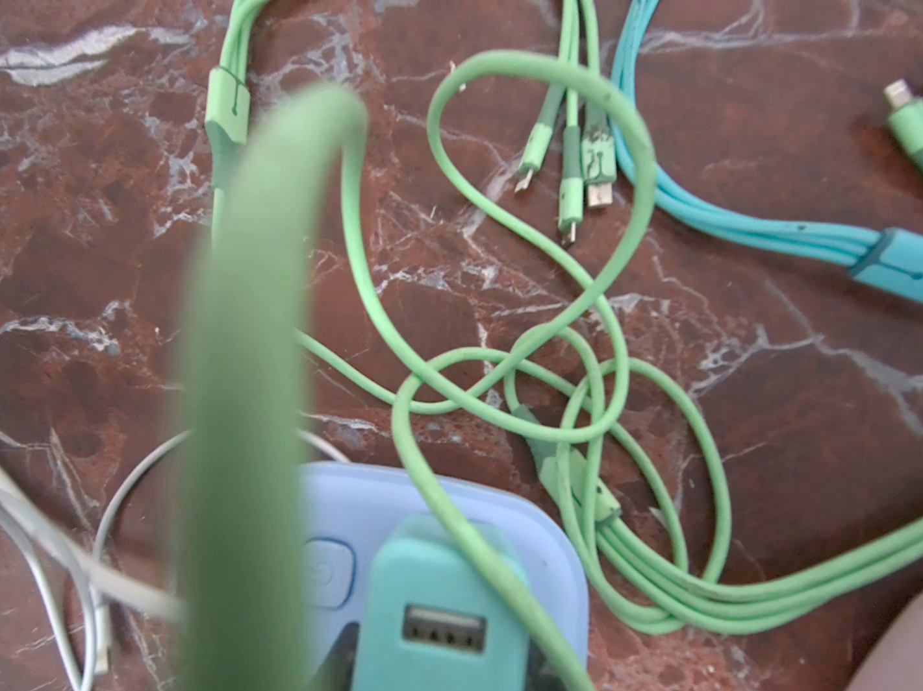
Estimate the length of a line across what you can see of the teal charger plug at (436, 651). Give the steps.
Real span ≈ 2.6 cm
Opposite edges: (358, 644), (527, 660)
Span in pixels = √((527 − 358)² + (660 − 644)²) = 170 px
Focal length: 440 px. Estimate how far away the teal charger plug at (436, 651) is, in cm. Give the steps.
Depth = focal length × real span / span in pixels = 440 × 2.6 / 170 = 6.7 cm
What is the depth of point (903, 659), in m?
0.11
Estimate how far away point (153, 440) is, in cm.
16.1
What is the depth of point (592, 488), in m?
0.13
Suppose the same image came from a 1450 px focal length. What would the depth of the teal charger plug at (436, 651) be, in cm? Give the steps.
Depth = focal length × real span / span in pixels = 1450 × 2.6 / 170 = 22.2 cm
